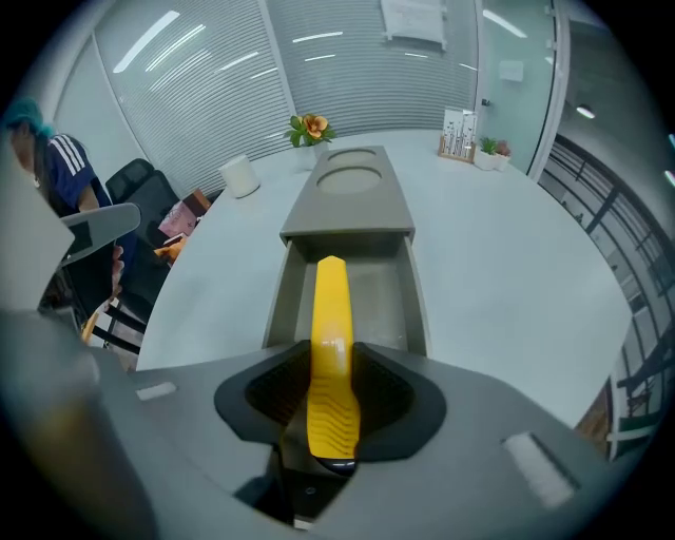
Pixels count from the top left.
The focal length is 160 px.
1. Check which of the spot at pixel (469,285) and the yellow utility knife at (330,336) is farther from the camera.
The spot at pixel (469,285)
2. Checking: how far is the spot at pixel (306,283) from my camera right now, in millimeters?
173 millimeters
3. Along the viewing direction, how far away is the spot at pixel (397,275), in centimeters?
15.9 centimeters
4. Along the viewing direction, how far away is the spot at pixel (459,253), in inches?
6.5 inches
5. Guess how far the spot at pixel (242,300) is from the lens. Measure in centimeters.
18.0 centimeters
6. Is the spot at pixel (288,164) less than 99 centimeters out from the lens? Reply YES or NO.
YES
